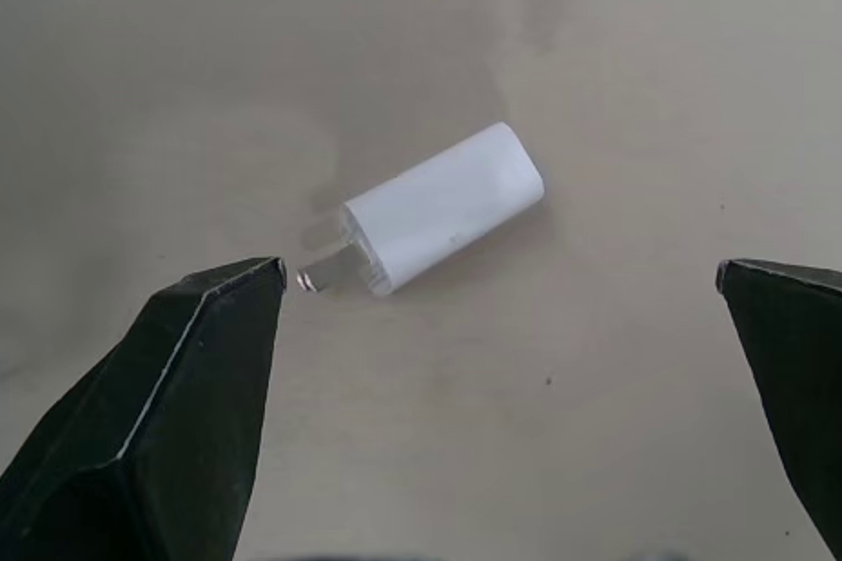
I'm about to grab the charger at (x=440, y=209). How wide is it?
2.2 centimeters
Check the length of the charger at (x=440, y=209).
6.6 centimeters
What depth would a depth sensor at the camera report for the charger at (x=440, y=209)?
16.8 centimeters
